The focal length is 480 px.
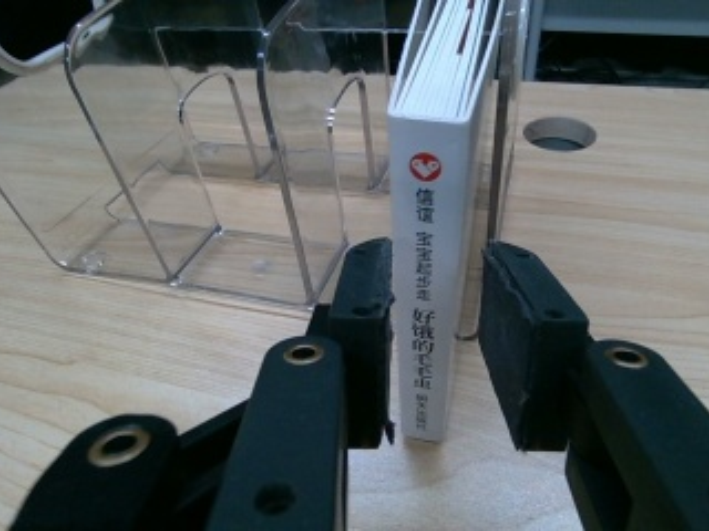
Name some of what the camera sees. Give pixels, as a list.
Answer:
- clear acrylic rack (204,167)

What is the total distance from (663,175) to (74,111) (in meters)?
0.345

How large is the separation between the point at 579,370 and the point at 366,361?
34 millimetres

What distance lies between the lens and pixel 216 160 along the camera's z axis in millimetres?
353

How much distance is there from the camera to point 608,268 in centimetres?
23.1

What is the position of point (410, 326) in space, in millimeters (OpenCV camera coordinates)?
(15, 16, 123)

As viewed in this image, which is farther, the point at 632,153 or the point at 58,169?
the point at 632,153

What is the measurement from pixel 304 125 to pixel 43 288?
0.616ft

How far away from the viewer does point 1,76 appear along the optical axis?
0.240 meters

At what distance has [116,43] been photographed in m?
0.202

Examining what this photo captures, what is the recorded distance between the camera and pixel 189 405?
210 mm

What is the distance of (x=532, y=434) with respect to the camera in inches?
3.15

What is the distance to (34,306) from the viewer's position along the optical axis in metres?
0.271

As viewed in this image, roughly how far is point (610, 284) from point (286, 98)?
17.1cm

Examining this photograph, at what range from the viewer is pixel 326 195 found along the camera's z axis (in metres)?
0.218

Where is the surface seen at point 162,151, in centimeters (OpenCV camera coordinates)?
(-9.0, -5.4, 23.5)

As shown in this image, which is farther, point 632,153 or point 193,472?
point 632,153

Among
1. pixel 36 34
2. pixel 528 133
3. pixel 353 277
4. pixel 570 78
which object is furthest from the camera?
pixel 570 78
